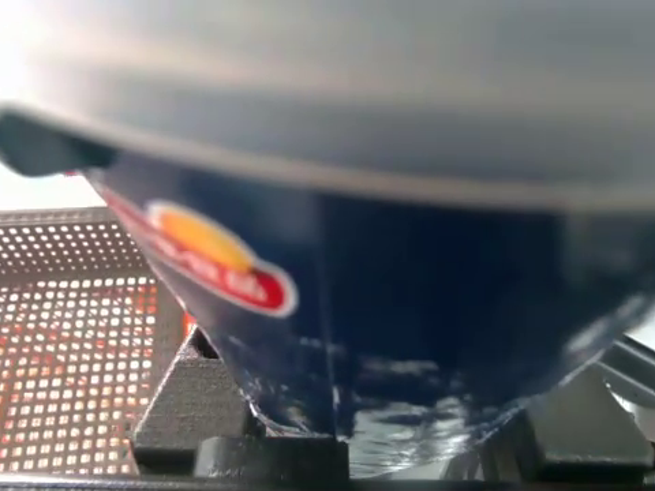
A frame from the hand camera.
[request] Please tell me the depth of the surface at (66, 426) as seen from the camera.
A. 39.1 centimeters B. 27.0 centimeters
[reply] A
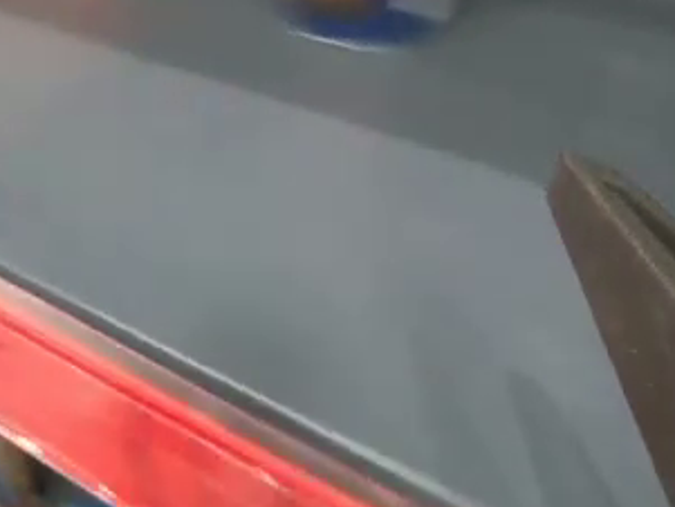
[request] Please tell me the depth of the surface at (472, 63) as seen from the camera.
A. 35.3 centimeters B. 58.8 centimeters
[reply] A
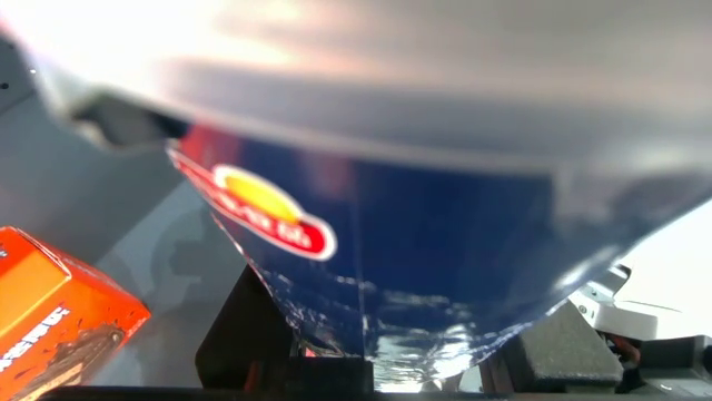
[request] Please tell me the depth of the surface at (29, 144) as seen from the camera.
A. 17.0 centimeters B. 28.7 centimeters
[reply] B
